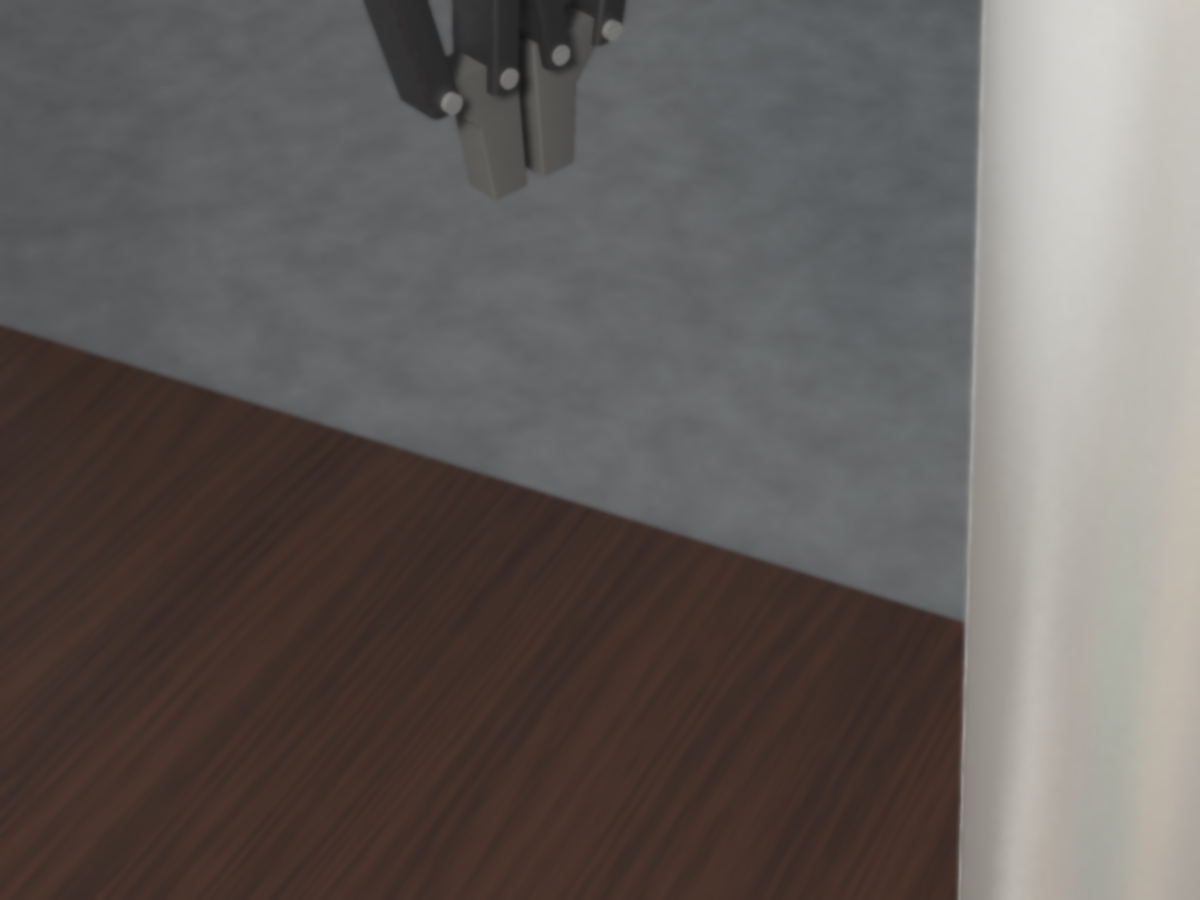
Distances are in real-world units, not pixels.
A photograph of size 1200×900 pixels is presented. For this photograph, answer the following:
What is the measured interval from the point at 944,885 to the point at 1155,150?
53.9 cm

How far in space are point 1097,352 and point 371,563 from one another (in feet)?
2.12

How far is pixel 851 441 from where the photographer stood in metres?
2.04

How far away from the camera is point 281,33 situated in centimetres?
282.6

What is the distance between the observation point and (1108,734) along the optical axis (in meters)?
0.14

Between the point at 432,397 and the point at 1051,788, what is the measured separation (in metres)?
2.00

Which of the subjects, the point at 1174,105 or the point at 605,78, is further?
the point at 605,78

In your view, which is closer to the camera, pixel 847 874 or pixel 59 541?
pixel 847 874

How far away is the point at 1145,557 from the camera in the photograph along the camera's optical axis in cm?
12.9

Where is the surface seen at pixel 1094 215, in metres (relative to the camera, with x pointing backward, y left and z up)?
(-0.122, -0.030, 0.014)

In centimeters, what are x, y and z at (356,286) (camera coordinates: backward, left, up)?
(-230.5, 28.1, 18.9)

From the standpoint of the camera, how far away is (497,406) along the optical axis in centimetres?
211.4

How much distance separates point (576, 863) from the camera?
64.0 cm

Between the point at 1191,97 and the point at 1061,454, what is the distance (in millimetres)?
27

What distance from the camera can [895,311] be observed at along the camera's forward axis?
7.307 feet

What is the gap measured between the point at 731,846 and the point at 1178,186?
546mm

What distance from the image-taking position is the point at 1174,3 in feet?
0.37

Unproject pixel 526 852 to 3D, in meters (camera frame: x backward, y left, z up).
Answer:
(-0.644, 0.024, -0.130)

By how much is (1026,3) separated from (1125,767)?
0.174ft

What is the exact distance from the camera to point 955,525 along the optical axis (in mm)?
1936

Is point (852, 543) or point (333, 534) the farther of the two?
point (852, 543)

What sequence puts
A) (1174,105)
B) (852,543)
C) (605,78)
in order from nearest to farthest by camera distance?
1. (1174,105)
2. (852,543)
3. (605,78)

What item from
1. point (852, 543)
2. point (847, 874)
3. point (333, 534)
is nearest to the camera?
point (847, 874)
